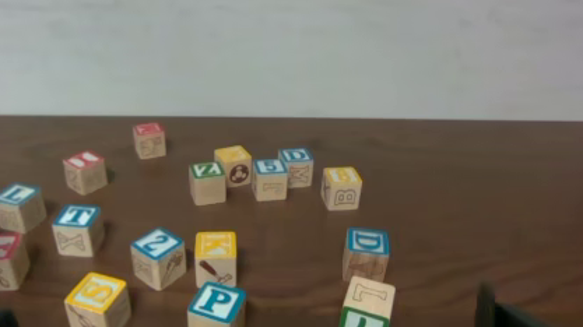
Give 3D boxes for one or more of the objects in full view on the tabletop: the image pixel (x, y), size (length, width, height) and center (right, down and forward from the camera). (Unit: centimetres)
1. wooden alphabet block: [158, 259], [3.0, 3.0, 3.3], [-10.0, 7.5, 33.3] cm

